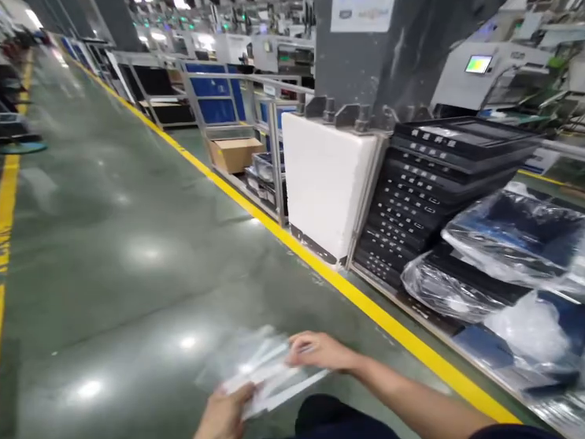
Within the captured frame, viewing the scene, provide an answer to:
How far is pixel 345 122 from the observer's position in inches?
40.81

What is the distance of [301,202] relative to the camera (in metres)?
1.623

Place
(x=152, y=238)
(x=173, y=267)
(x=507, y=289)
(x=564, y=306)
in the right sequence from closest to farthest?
(x=507, y=289) → (x=564, y=306) → (x=173, y=267) → (x=152, y=238)

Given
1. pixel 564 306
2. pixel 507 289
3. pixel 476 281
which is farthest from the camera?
pixel 564 306

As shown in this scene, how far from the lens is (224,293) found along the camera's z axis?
1.540 metres

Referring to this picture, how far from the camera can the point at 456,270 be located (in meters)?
0.863

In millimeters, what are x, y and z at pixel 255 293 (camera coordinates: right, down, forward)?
(-217, 607, 1554)

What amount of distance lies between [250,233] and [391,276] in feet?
3.949

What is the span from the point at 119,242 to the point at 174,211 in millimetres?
490

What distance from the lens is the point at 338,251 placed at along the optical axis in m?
1.562

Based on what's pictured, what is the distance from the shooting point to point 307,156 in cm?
124.7

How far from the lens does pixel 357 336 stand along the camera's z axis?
126.6 centimetres

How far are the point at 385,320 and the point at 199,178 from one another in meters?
2.521

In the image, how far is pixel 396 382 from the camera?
32.9 cm

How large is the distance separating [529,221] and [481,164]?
1.901 feet

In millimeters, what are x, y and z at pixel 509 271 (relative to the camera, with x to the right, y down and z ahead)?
(686, 218, 657)

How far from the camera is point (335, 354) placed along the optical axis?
38.5 cm

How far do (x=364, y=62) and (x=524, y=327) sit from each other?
1.643m

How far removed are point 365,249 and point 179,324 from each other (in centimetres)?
115.5

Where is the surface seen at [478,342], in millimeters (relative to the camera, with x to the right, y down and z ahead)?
(841, 742, 943)

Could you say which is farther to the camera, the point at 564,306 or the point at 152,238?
the point at 152,238

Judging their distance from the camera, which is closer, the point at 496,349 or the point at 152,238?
the point at 496,349

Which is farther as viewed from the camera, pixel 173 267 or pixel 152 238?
pixel 152 238
